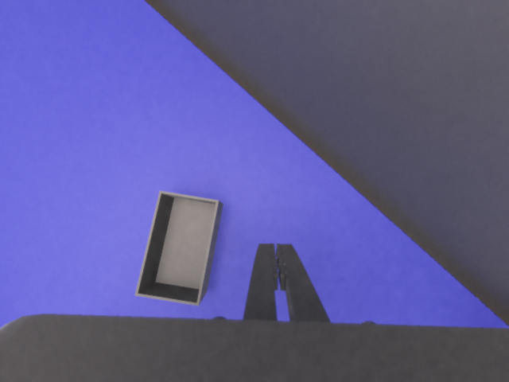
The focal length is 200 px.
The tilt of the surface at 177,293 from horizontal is 90 deg.
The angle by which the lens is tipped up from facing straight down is 9 deg.
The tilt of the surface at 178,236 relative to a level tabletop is 0 deg.
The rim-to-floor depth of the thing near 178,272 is 3.4 cm.
